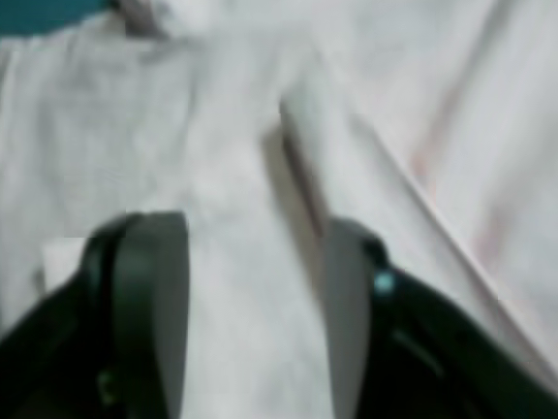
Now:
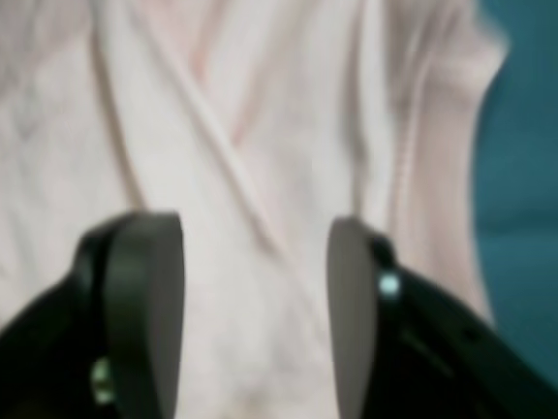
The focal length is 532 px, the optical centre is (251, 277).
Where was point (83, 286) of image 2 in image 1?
on the gripper
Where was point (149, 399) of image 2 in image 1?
on the gripper
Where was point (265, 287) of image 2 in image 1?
out of view
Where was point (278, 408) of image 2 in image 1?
out of view
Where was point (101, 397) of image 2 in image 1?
on the gripper
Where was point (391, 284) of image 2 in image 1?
on the gripper
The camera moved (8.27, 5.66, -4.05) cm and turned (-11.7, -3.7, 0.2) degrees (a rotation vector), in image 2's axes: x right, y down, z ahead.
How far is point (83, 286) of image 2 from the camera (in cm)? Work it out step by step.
Match in image 1: it moves with the camera, so can't triangulate
Estimated depth ≈ 8.6 cm
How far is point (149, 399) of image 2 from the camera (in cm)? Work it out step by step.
Match in image 1: it moves with the camera, so can't triangulate
Estimated depth ≈ 9.1 cm
